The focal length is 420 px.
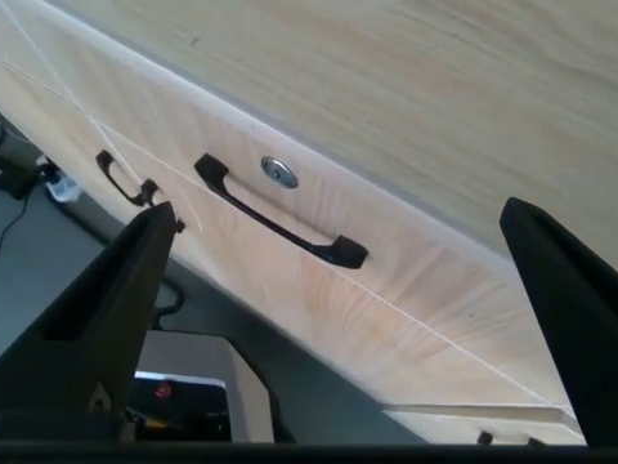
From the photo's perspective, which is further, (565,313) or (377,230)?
(377,230)

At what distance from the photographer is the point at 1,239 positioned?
1.16m

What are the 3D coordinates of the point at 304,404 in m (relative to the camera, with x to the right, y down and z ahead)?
(-0.008, 0.404, 0.980)

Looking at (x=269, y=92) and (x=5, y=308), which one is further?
(x=5, y=308)

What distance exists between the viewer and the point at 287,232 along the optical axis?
0.846 ft

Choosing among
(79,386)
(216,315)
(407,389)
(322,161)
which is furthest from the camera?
(216,315)

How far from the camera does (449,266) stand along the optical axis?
19.8 centimetres

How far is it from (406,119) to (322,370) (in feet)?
2.93

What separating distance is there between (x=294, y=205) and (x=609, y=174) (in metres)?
0.16

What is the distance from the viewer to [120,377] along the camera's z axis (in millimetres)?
85

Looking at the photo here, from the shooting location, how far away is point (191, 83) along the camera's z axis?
0.681ft

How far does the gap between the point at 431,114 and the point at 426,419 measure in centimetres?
63.7

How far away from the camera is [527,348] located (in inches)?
8.94

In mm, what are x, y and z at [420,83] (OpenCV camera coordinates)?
(57, -75, 209)

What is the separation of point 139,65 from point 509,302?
21.8 centimetres

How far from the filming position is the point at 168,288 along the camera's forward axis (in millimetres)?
1103

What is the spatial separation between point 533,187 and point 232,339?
3.074 ft

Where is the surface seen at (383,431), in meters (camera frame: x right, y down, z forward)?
(0.173, 0.460, 0.959)

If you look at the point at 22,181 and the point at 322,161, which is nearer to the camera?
the point at 322,161

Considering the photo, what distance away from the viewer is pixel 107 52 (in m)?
0.22

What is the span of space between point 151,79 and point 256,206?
0.337ft

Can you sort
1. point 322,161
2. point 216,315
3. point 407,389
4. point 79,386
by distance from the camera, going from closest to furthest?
point 79,386 < point 322,161 < point 407,389 < point 216,315

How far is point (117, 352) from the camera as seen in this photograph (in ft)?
0.27
